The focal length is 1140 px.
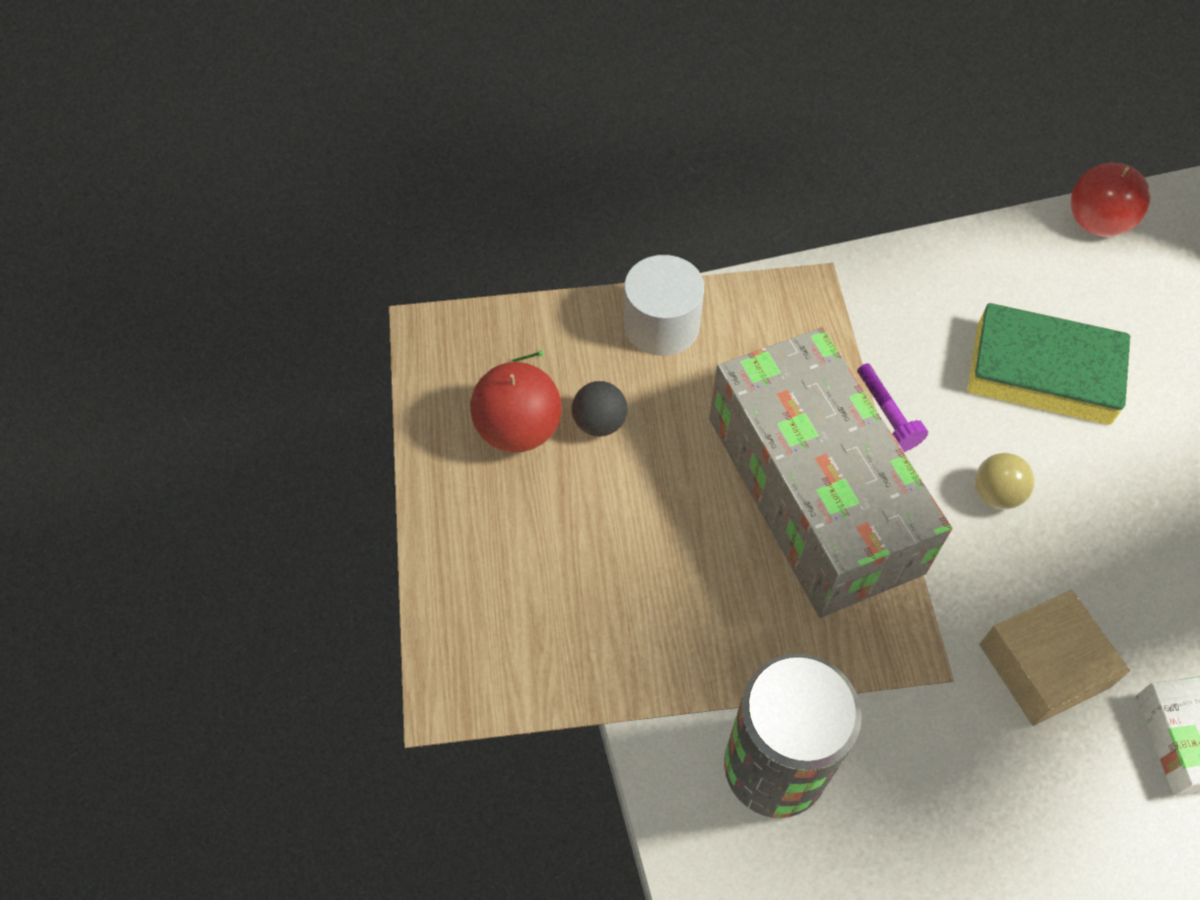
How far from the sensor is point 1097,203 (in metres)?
0.92

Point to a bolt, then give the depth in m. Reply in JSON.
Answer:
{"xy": [892, 411], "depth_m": 0.847}

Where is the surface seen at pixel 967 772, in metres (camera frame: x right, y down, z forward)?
(0.236, 0.207, 0.734)

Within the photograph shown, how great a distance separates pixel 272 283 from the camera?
2112mm

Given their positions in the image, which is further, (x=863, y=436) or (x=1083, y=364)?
(x=1083, y=364)

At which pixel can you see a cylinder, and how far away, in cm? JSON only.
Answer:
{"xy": [663, 305], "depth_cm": 86.0}

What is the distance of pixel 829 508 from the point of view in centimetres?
74.6

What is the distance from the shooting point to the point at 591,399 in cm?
82.9

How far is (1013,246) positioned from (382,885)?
118.2 centimetres

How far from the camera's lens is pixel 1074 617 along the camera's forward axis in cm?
75.0

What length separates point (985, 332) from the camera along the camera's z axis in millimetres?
876

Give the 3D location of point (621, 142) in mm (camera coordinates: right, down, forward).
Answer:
(43, -616, 2289)

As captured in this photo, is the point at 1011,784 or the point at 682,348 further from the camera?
the point at 682,348

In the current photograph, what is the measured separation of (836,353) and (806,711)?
0.28m

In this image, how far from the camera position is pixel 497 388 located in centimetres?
81.1

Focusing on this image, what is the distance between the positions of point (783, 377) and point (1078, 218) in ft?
1.10

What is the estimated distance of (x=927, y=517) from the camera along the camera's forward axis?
0.74 metres

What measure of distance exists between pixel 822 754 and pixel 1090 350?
16.84 inches

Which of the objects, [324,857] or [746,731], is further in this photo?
[324,857]
